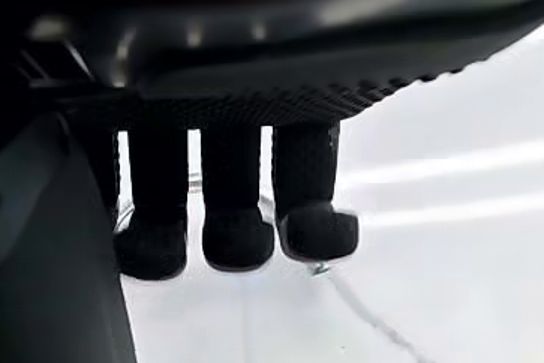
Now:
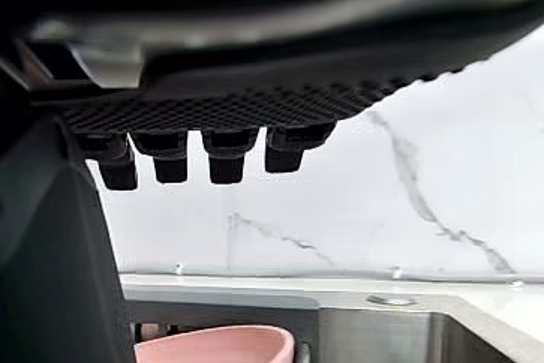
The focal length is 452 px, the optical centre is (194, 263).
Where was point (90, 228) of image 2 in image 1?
on the gripper
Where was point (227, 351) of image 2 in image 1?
out of view
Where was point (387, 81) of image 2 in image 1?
on the gripper
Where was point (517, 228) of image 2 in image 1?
out of view
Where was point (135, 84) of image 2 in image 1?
on the gripper
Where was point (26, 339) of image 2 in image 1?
on the gripper
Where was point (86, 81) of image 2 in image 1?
on the gripper
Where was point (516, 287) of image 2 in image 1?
out of view
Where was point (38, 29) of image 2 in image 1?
on the gripper
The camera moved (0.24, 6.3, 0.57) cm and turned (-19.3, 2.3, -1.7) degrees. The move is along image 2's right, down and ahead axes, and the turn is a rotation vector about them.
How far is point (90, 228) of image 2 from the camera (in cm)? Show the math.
Same point in image 1: it moves with the camera, so can't triangulate
Depth ≈ 6.3 cm
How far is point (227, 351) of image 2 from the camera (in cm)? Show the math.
Same point in image 1: out of view, so can't triangulate
Depth ≈ 25.4 cm
